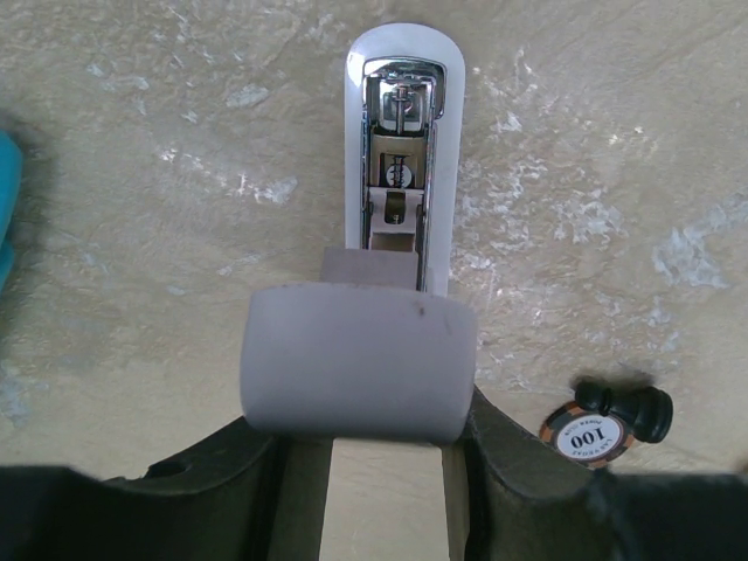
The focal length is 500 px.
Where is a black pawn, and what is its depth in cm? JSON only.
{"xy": [638, 406], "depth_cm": 18.5}
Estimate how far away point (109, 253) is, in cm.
15.7
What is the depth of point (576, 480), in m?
0.061
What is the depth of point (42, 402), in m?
0.189
